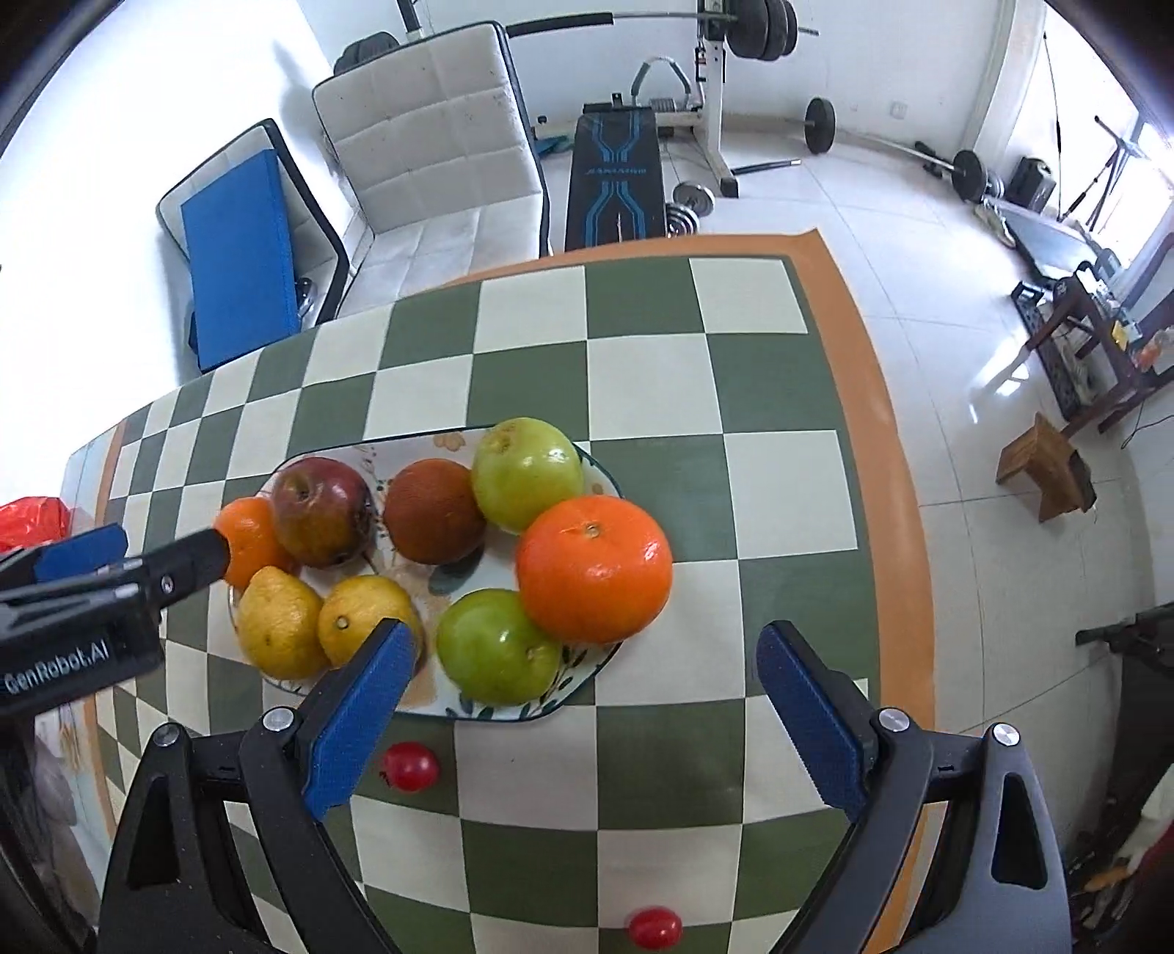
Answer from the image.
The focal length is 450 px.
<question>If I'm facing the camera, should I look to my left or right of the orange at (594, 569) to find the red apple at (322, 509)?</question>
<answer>right</answer>
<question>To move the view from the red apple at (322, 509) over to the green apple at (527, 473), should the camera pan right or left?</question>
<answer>right</answer>
